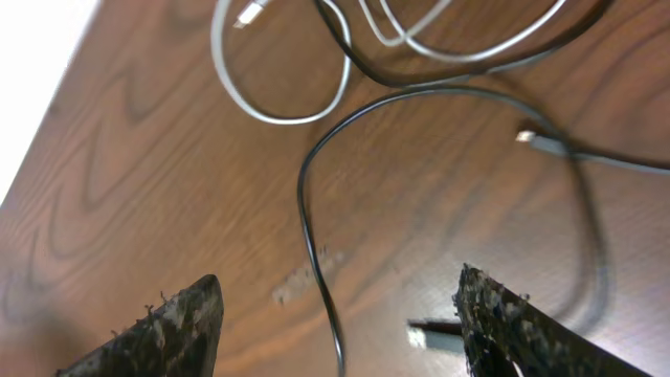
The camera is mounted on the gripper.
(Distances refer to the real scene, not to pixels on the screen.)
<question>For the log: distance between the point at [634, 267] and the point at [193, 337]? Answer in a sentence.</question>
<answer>A straight line from the point at [634, 267] to the point at [193, 337] would be 23.1cm long.</answer>
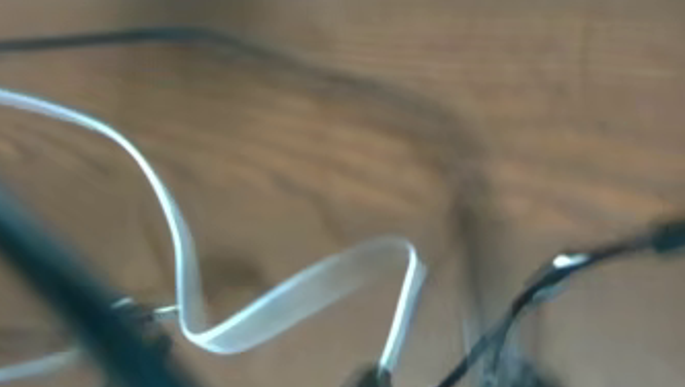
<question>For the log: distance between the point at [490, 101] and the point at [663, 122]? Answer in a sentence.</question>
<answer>A straight line from the point at [490, 101] to the point at [663, 122] would be 9.1cm long.</answer>
